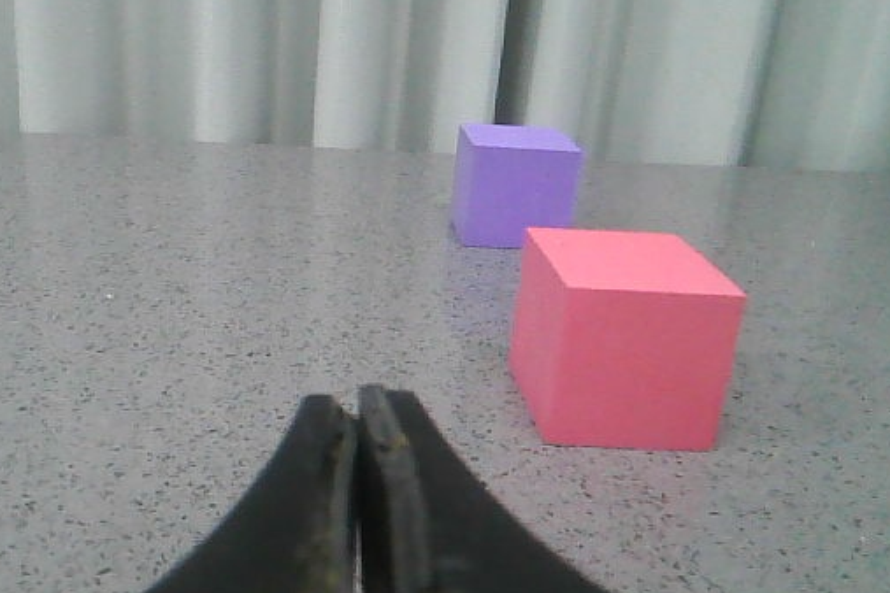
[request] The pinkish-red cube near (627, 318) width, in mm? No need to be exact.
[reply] 83
